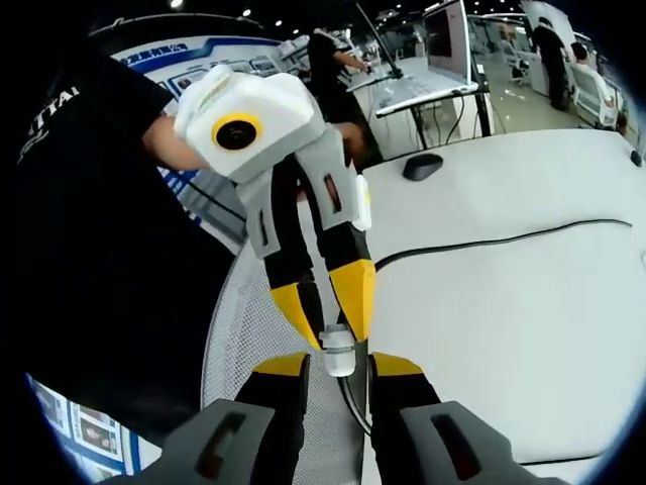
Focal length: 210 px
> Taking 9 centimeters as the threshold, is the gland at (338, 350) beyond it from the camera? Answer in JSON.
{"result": true}
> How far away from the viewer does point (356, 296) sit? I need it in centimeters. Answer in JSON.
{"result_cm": 11.1}
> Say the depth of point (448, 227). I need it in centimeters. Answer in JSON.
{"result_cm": 30.7}
